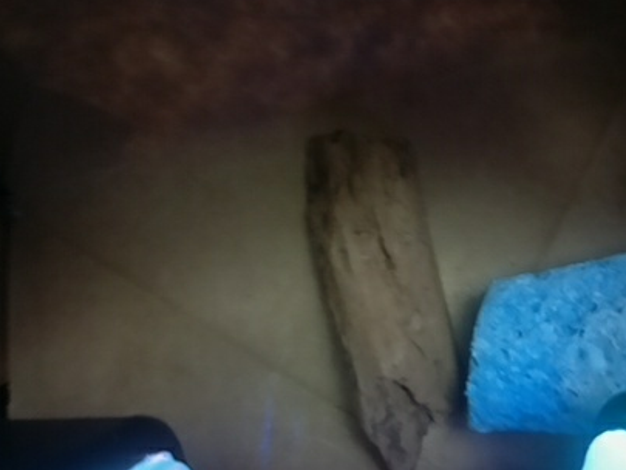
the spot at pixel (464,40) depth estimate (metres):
0.106
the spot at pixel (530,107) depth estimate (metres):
0.105
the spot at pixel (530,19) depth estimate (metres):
0.104
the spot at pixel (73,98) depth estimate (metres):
0.105
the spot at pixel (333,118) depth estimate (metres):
0.111
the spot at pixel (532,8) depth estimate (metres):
0.102
